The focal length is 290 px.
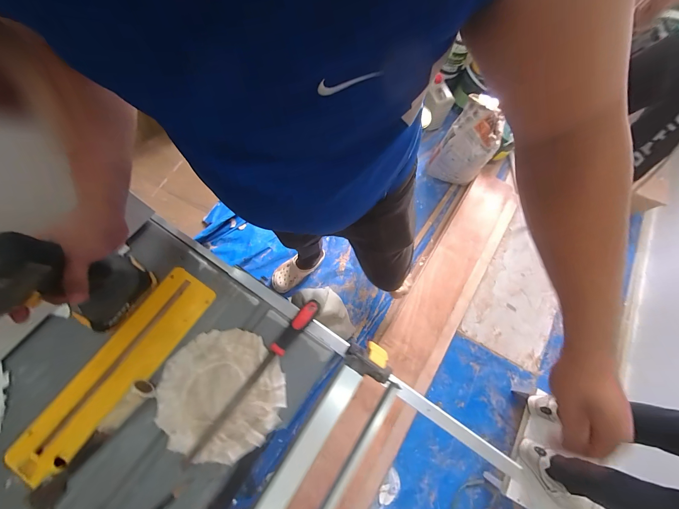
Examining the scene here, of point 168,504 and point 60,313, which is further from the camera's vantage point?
point 60,313

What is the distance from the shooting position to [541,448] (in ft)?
3.29

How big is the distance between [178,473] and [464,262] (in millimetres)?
1346

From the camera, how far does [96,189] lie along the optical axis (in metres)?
0.38

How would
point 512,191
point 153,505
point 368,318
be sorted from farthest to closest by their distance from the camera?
point 512,191 → point 368,318 → point 153,505

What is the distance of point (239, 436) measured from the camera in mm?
441

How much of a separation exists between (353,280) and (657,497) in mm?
1122

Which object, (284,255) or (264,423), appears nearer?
(264,423)

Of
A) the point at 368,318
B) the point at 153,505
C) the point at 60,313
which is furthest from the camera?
the point at 368,318

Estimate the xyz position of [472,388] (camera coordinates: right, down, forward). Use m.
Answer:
(0.606, 0.610, 1.312)

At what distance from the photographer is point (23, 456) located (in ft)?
1.36

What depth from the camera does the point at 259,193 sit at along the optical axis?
14.52 inches

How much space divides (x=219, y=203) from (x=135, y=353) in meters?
1.15

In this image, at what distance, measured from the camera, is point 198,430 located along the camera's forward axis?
1.420ft

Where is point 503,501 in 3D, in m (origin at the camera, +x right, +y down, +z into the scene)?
(0.666, 1.005, 1.172)

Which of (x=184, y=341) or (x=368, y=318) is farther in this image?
(x=368, y=318)

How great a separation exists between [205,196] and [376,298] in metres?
1.02

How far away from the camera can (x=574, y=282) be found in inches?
12.24

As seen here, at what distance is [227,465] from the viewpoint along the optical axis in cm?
43.4

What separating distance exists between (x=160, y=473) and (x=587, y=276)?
2.001 feet

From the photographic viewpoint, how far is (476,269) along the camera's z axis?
1.44 m

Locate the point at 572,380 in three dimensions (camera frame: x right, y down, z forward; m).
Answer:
(0.250, 0.135, 0.310)

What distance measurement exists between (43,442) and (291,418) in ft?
1.20
